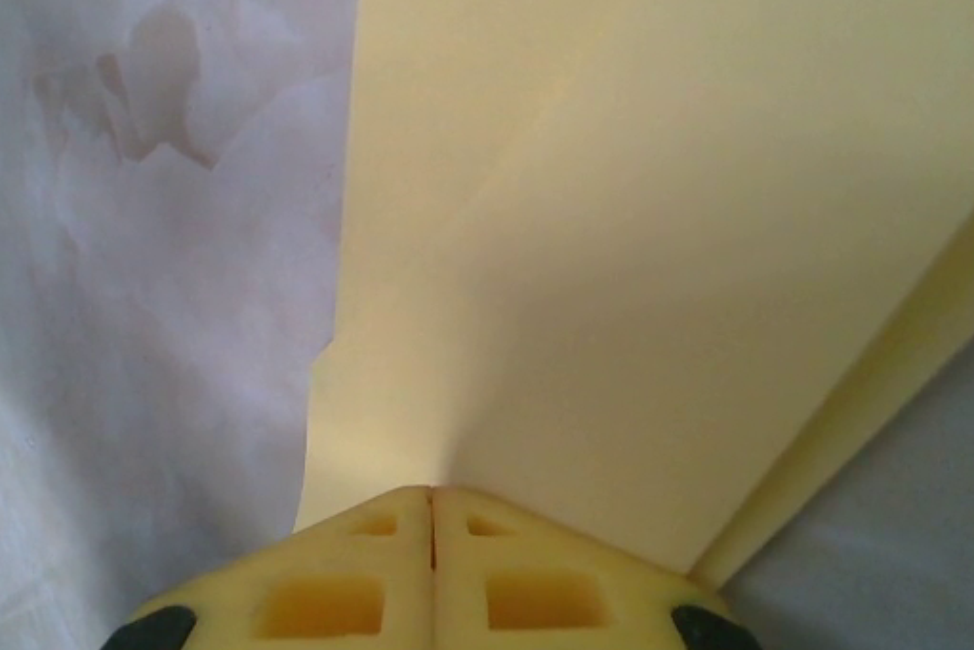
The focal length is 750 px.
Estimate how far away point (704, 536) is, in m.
0.071
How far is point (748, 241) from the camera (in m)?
0.065
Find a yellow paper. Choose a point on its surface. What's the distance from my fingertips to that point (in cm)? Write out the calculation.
Where the fingertips would meet: at (432, 527), depth ~ 9.3 cm
Yellow paper: at (801, 107), depth ~ 6.0 cm
Forward = object depth - fingertip depth = 6.0 - 9.3 = -3.3 cm
Right of the fingertips ~ 2.9 cm
Down from the fingertips ~ -4.6 cm
Distance = sqrt(forward**2 + right**2 + down**2) = sqrt((-3.3)**2 + 2.9**2 + (-4.6)**2) = 6.4 cm
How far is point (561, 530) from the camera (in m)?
0.078
